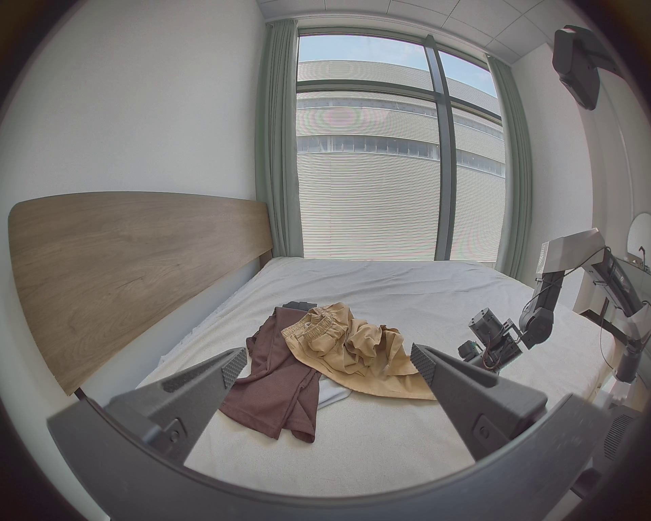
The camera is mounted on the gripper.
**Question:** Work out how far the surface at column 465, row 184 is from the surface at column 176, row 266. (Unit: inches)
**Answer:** Around 85.2in.

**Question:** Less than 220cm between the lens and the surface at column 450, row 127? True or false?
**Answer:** true

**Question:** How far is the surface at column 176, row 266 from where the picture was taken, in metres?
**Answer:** Roughly 0.497m from the viewpoint.

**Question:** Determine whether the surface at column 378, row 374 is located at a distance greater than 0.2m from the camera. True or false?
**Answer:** true

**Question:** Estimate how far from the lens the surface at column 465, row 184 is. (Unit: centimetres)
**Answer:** I'd say 132.7cm.

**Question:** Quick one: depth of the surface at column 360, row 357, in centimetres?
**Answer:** It's roughly 40.9cm from the lens.

